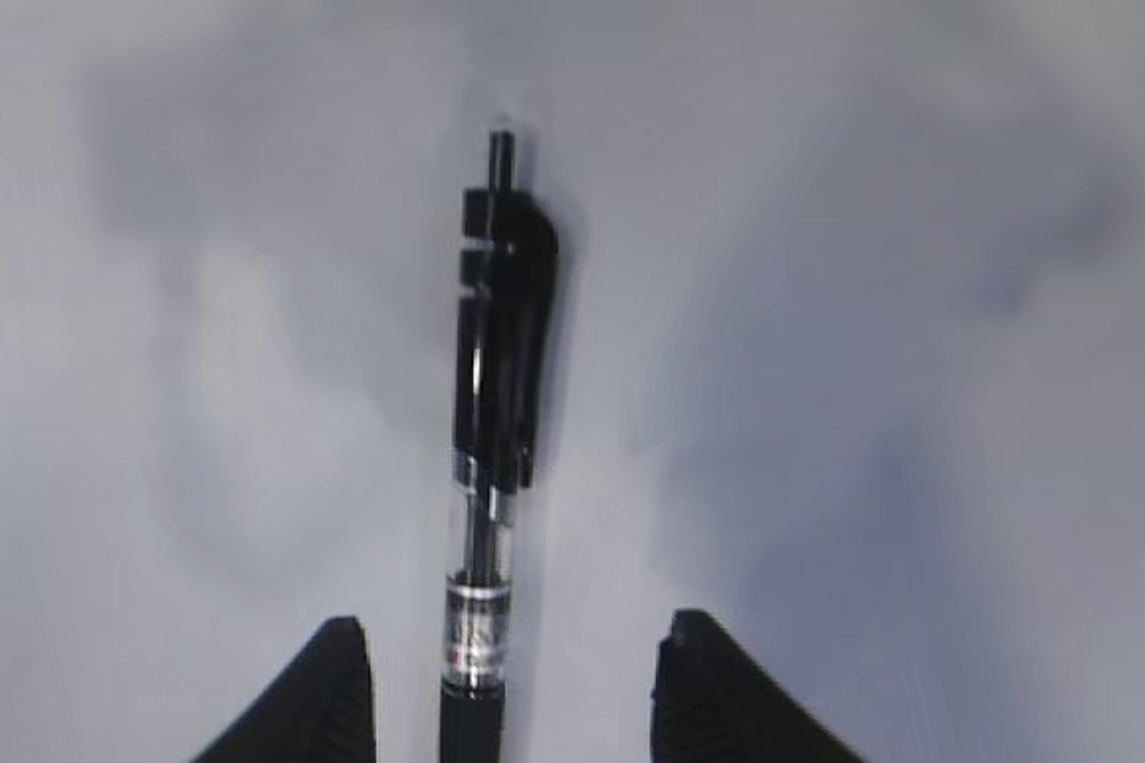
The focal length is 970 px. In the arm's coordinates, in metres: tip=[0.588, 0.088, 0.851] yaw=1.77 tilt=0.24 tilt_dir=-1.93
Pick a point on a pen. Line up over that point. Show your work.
Pen: pixel (488, 597)
Spot straight below the gripper: (564, 487)
Offset right in the picture ≈ -0.012 m
Offset up in the picture ≈ -0.017 m
Picture right, in the arm's axes = (cos(yaw), sin(yaw)) = (cos(1.77), sin(1.77)) = (-0.198, 0.980)
Picture up, in the arm's axes = (-sin(yaw), cos(yaw)) = (-0.980, -0.198)
Move = offset right * picture right + offset up * picture up = -0.012 * (-0.198, 0.980) + (-0.017) * (-0.980, -0.198) = (0.019, -0.008) m
Goal = tip + move = (0.588, 0.088) + (0.019, -0.008) = (0.607, 0.080) m
Length of the move = sqrt(0.019^2 + (-0.008)^2) = 0.021 m
Lined up to begin with (within 0.02 m)? 0.021 >= 0.02, so no
